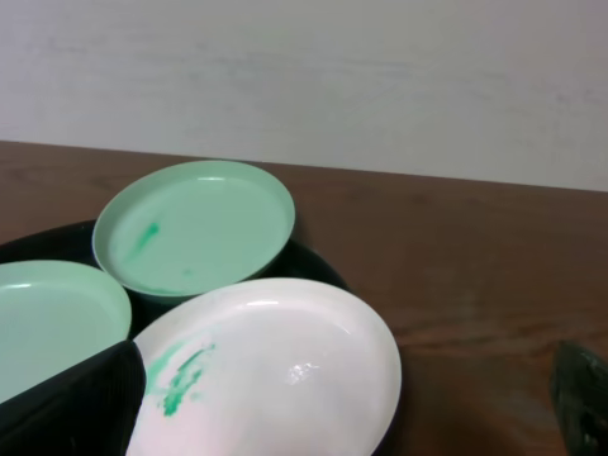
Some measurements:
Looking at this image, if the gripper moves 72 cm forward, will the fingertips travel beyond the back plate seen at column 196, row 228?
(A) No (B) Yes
B
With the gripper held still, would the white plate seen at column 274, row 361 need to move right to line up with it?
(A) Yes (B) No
A
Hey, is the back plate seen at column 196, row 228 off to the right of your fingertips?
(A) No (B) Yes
A
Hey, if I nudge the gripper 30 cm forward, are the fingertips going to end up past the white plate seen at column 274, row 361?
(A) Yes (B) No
A
